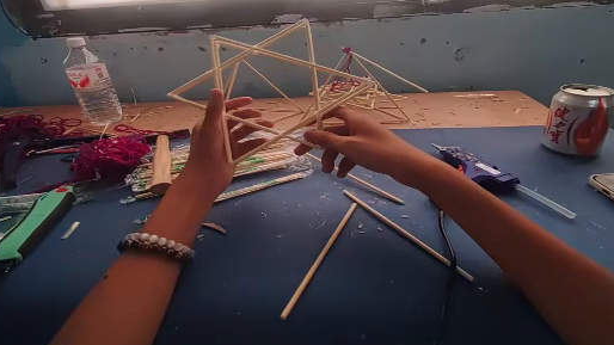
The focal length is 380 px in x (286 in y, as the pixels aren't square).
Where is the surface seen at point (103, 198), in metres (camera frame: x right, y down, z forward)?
(-0.255, 0.039, 0.490)

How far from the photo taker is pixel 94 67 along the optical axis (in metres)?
0.650

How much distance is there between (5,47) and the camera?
80.2 centimetres

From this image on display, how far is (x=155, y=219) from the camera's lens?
36.2 cm

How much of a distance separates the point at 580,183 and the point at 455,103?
1.034ft

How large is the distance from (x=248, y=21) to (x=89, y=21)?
1.193 ft

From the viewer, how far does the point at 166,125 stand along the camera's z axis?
708 millimetres

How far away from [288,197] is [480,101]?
1.640 feet

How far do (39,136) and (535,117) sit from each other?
0.869 m

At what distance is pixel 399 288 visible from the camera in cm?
35.1

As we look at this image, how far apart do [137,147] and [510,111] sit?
632 mm

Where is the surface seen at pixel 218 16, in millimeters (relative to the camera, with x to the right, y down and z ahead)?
(-191, -440, 731)

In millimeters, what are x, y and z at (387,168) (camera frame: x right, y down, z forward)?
(71, -7, 348)

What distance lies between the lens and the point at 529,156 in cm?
53.9

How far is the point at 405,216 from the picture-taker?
43.6 centimetres

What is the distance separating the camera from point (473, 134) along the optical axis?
608 millimetres

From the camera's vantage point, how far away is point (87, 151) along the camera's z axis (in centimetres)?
50.2

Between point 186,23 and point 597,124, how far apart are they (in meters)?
0.766
